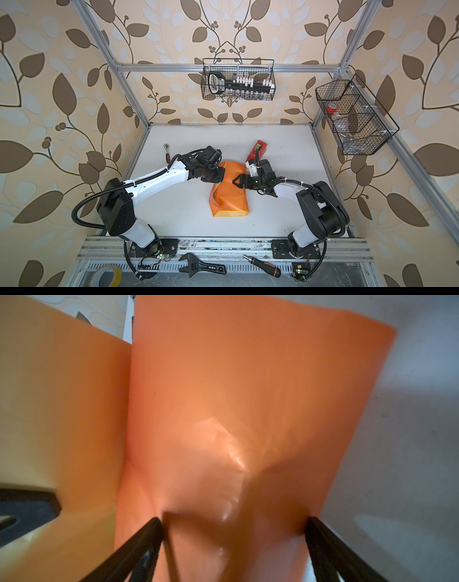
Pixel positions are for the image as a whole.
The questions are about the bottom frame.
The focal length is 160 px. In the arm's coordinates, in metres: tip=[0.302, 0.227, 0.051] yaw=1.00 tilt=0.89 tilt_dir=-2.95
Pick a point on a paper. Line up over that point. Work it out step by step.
Paper: at (248, 394)
Going straight down, the gripper lands at: (269, 507)
Offset right in the picture: about 0.029 m (measured parallel to the ground, though from here the point appears left of the landing spot)
Offset up in the picture: about 0.062 m
Picture right, in the arm's axes = (cos(yaw), sin(yaw)) = (cos(1.00), sin(1.00)) = (0.540, 0.841)
Picture up, in the arm's axes = (-sin(yaw), cos(yaw)) = (-0.841, 0.540)
Move = offset right * picture right + offset up * picture up = 0.029 * (0.540, 0.841) + 0.062 * (-0.841, 0.540) = (-0.036, 0.058) m
Target = tip + move = (0.302, 0.227) + (-0.036, 0.058) = (0.266, 0.285) m
Length of the move = sqrt((-0.036)^2 + 0.058^2) = 0.068 m
Lined up already (within 0.02 m)? 0.068 >= 0.02, so no
